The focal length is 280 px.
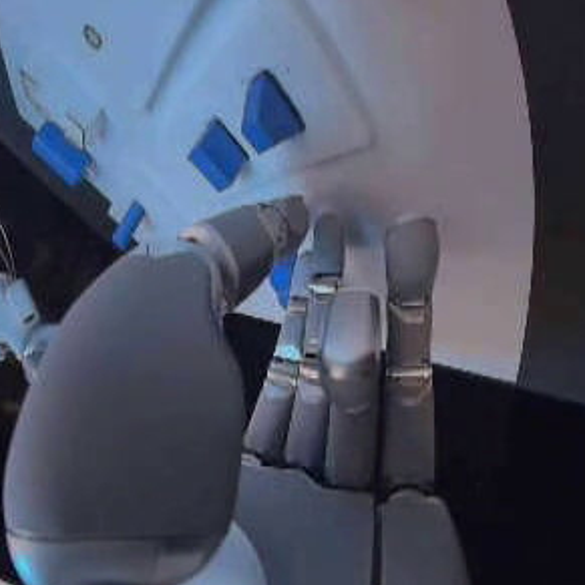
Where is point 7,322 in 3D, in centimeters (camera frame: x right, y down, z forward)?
(-35.4, 2.8, 21.1)

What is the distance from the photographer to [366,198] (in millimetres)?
120

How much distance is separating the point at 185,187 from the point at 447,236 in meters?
0.161

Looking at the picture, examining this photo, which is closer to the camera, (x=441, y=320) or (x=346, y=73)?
(x=346, y=73)

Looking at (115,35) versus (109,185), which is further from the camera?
(109,185)

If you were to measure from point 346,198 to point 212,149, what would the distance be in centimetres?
6.4

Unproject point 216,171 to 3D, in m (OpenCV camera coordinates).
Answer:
(-0.032, -0.043, 0.110)

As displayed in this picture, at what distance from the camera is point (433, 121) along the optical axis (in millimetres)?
78

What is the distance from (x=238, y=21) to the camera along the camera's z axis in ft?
0.241

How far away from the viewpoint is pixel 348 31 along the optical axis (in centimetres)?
6.7

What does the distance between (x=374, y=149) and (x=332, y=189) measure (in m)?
0.030

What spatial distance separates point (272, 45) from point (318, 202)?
0.069 meters

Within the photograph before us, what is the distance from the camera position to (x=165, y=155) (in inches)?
6.02

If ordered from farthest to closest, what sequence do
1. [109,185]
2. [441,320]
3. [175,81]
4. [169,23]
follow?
[109,185]
[441,320]
[175,81]
[169,23]

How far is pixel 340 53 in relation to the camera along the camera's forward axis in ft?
0.242

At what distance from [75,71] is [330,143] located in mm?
164

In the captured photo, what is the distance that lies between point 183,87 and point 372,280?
0.135m

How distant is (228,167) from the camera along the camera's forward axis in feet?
0.369

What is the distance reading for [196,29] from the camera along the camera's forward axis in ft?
0.264

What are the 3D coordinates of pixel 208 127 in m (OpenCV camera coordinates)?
(-0.035, -0.059, 0.108)

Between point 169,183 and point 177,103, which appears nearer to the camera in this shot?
point 177,103

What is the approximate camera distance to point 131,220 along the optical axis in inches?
8.22

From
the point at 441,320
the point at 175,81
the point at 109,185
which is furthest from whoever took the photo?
the point at 109,185
